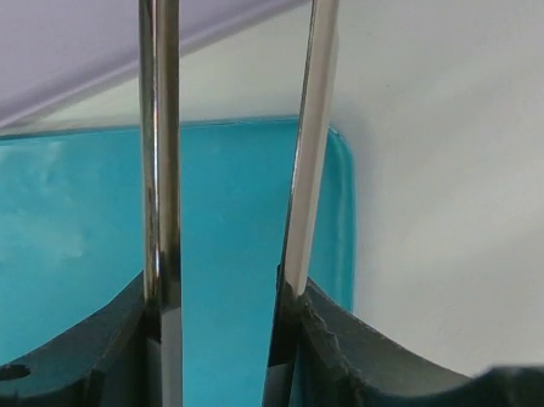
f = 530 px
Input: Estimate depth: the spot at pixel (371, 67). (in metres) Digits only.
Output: 0.232
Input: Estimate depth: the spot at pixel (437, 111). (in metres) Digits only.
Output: 0.245
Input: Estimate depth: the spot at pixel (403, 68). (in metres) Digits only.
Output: 0.235
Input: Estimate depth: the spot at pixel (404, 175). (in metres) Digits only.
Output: 0.253
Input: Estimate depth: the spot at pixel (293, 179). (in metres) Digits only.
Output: 0.238
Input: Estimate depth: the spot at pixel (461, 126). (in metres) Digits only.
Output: 0.250
